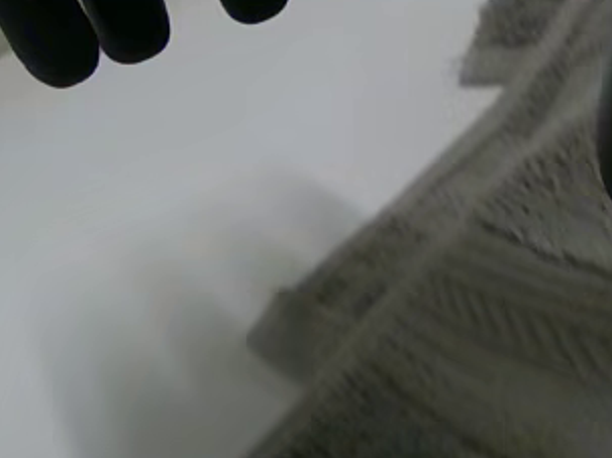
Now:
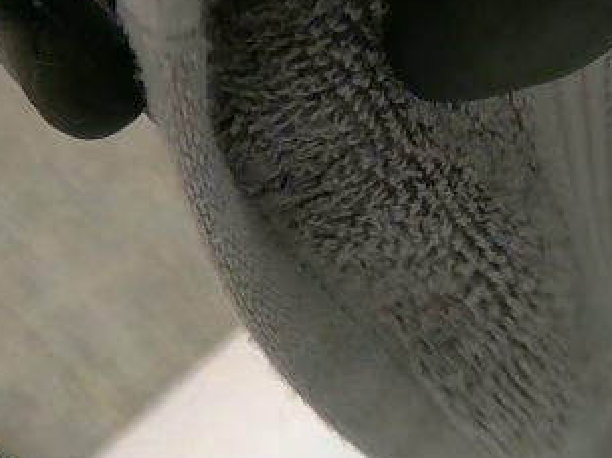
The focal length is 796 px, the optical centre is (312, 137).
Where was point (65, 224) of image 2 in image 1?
out of view
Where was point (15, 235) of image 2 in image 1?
out of view
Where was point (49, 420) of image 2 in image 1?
out of view
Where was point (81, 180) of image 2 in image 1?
out of view
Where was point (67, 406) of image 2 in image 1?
out of view
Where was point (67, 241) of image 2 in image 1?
out of view
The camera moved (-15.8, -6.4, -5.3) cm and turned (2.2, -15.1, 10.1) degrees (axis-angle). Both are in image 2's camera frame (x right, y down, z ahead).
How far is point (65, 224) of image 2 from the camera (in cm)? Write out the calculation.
Same point in image 1: out of view, so can't triangulate
Depth by eye ≈ 67.1 cm
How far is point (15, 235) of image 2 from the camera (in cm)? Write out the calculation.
Same point in image 1: out of view, so can't triangulate
Depth by eye ≈ 66.2 cm
